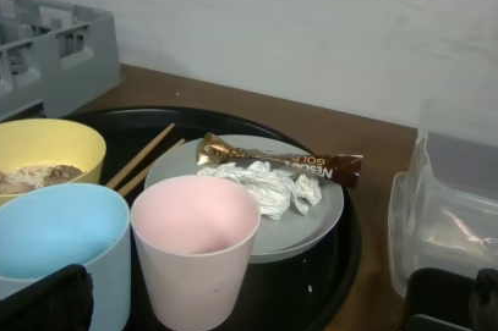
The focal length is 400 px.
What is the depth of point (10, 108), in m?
0.408
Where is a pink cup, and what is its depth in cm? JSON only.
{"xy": [193, 214], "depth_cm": 27.1}
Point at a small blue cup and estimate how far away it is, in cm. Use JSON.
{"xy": [60, 227], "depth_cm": 24.2}
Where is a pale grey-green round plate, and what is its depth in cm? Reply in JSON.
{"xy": [286, 236], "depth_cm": 35.5}
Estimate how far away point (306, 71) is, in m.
0.614
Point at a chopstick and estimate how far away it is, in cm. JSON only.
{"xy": [140, 177], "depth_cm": 39.4}
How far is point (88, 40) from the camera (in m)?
0.516
